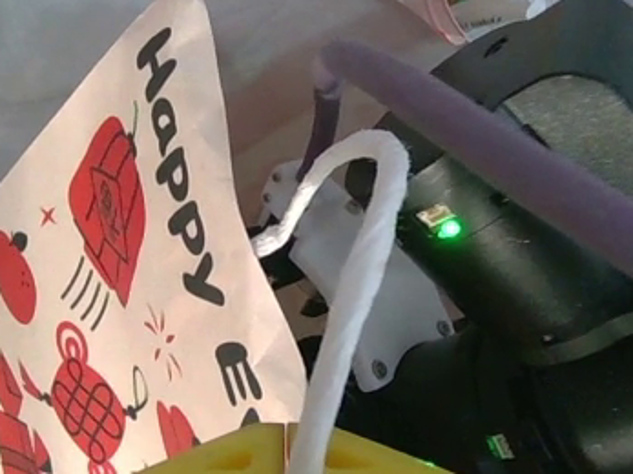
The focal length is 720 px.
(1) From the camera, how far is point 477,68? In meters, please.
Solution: About 0.160 meters from the camera.
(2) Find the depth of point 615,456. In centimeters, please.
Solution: The depth is 17.7 centimeters.
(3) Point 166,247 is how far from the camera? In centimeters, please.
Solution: Its depth is about 16.4 centimeters.
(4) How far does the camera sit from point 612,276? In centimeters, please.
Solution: It's 15.0 centimeters away.
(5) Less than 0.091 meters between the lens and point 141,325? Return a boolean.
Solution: False
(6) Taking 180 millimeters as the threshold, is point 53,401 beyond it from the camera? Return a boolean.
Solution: True
